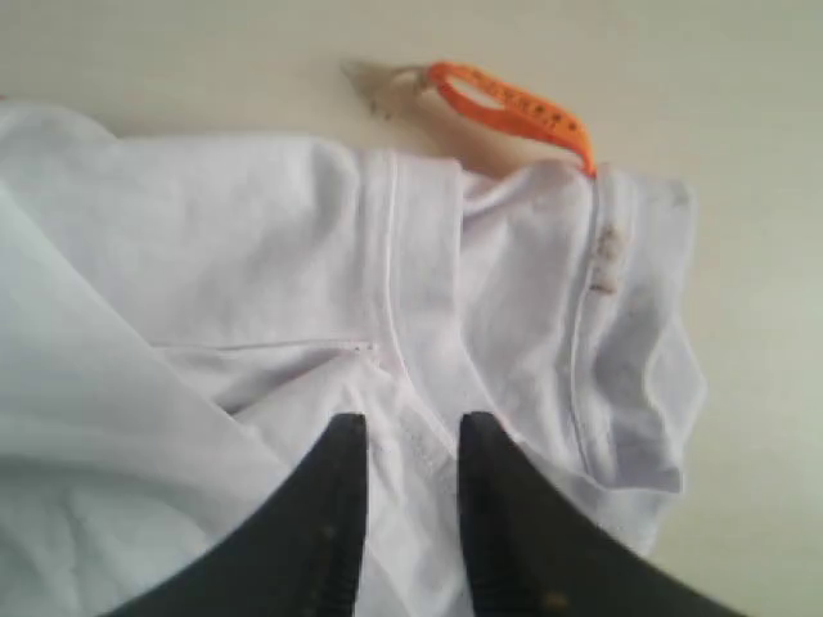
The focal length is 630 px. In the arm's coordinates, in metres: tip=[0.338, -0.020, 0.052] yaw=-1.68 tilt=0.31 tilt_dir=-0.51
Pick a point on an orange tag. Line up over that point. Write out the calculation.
Orange tag: pixel (530, 116)
Where the gripper would land: (387, 388)
Gap right in the image ≈ 0.035 m
Gap up in the image ≈ 0.074 m
Image right, in the arm's axes = (cos(yaw), sin(yaw)) = (cos(-1.68), sin(-1.68)) = (-0.109, -0.994)
Image up, in the arm's axes = (-sin(yaw), cos(yaw)) = (0.994, -0.109)
Move = gap right × image right + gap up × image up = 0.035 × (-0.109, -0.994) + 0.074 × (0.994, -0.109) = (0.070, -0.043) m
Goal = tip + move = (0.338, -0.020) + (0.070, -0.043) = (0.408, -0.063) m
Distance to move = √(0.070² + (-0.043)²) = 0.082 m
Lined up before moving (within 0.02 m)? 0.082 ≥ 0.02, so no
